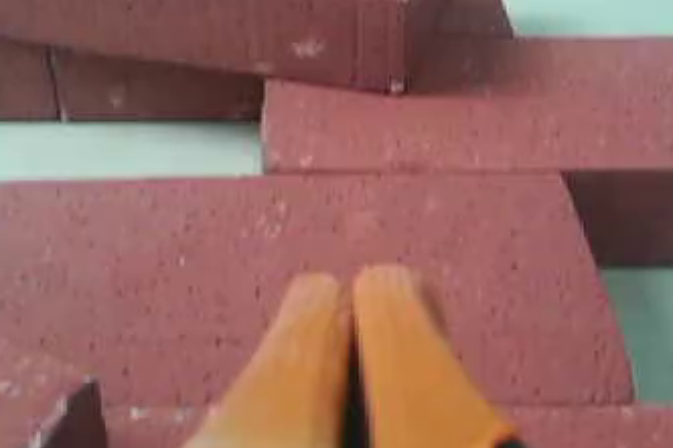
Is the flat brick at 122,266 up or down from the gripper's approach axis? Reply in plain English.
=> It's down.
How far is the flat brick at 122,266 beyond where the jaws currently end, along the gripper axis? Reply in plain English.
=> 0.207 meters in the pointing direction.
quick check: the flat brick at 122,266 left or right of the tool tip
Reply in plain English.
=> Going by the photo, left.
